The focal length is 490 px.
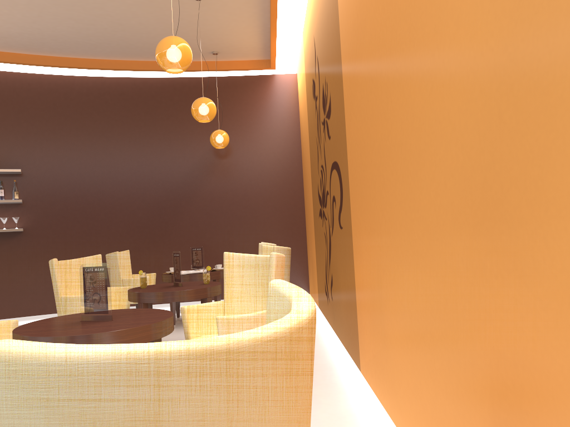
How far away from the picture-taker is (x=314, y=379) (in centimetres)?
377

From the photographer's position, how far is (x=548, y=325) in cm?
107

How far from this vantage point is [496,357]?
4.37ft

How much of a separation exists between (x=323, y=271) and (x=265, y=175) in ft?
9.49

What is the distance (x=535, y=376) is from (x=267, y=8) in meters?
6.00

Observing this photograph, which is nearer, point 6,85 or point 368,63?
point 368,63

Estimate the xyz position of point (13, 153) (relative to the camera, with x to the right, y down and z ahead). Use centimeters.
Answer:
(-408, -90, 741)

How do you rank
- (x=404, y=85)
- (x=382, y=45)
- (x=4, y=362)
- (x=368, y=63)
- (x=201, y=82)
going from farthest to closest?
(x=201, y=82) > (x=368, y=63) > (x=382, y=45) > (x=404, y=85) > (x=4, y=362)

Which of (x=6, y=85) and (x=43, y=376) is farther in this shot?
(x=6, y=85)

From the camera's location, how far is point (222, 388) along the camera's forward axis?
2.22ft

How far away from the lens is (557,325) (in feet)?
3.39

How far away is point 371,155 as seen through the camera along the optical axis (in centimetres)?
279

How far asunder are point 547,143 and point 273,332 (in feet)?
2.34

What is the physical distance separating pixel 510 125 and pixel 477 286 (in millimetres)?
487

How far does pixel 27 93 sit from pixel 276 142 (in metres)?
3.91

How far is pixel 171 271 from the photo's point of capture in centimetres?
655

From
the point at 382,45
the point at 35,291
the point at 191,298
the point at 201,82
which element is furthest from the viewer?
the point at 201,82

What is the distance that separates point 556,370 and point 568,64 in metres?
0.63

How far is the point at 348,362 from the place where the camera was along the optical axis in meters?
4.21

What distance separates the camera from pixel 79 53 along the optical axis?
743 centimetres

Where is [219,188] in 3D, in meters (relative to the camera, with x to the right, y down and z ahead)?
(-1.09, -0.41, 8.14)

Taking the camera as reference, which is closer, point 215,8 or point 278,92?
point 215,8

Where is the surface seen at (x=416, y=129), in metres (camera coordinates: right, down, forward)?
(0.51, -0.33, 1.92)
